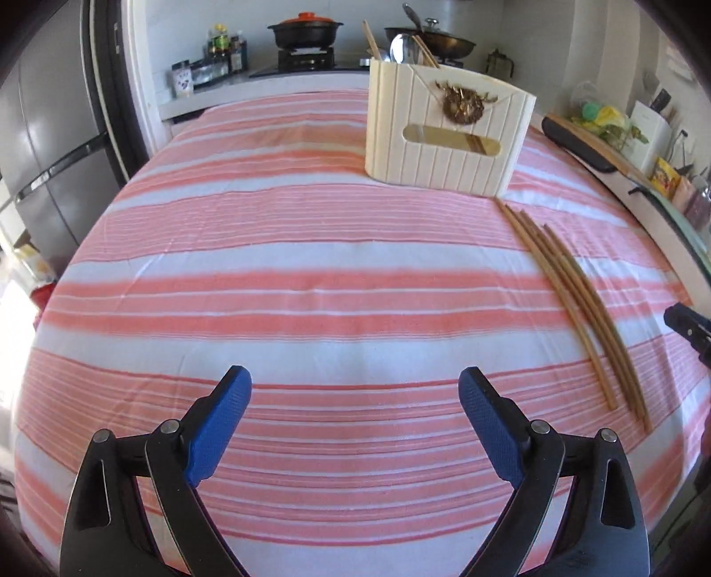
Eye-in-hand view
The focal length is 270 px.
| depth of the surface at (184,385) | 12.8 centimeters. |
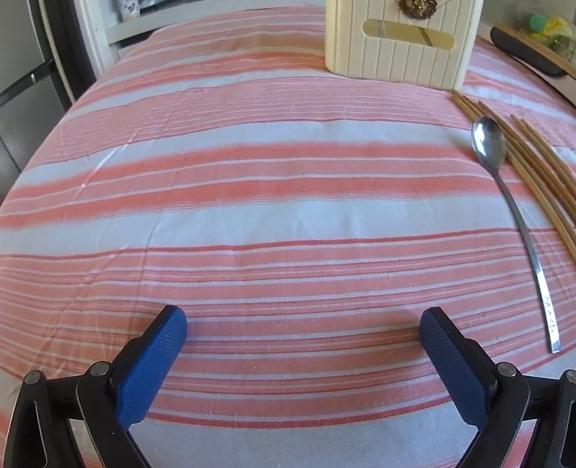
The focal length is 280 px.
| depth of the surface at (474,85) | 25.7 centimeters. |
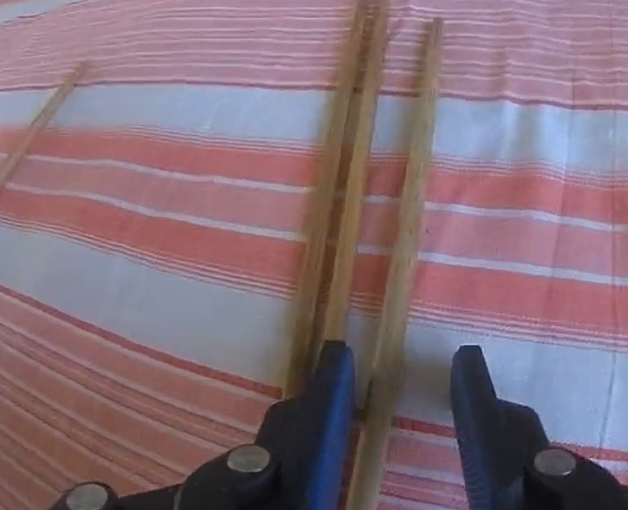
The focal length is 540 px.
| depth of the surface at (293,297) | 15.0 centimeters. |
